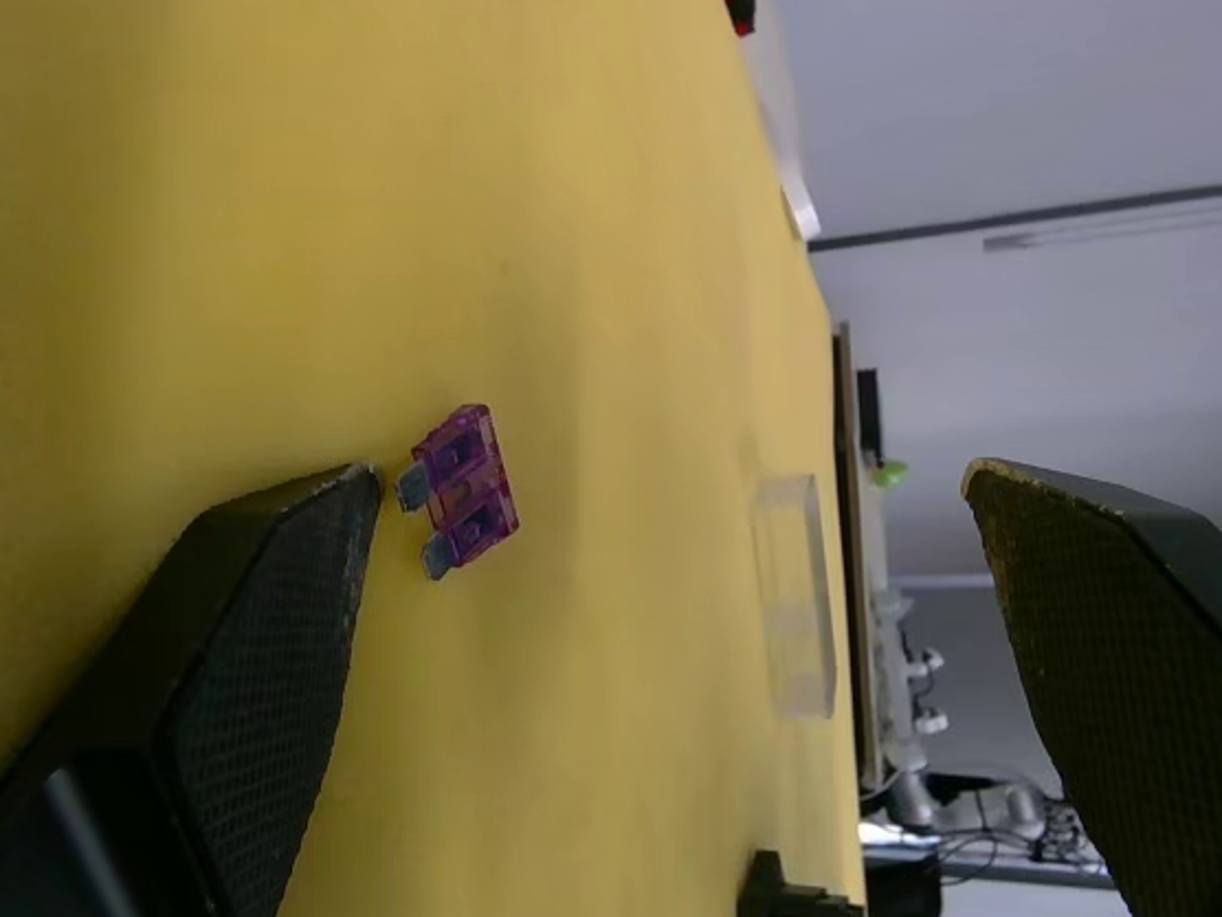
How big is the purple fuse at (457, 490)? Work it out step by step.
Actual size ≈ 1.8 cm
Opposite edges: (434, 429), (482, 552)
Apparent size = √((482 - 434)² + (552 - 429)²) = 132 px
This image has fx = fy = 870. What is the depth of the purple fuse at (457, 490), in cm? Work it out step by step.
Distance from the camera = focal length × actual size / apparent size = 870 × 1.8 / 132 = 11.9 cm
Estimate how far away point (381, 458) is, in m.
0.107
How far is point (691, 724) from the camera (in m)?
0.230
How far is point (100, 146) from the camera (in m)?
0.074
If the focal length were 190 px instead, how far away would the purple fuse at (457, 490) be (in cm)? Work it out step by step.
Distance from the camera = focal length × actual size / apparent size = 190 × 1.8 / 132 = 2.6 cm
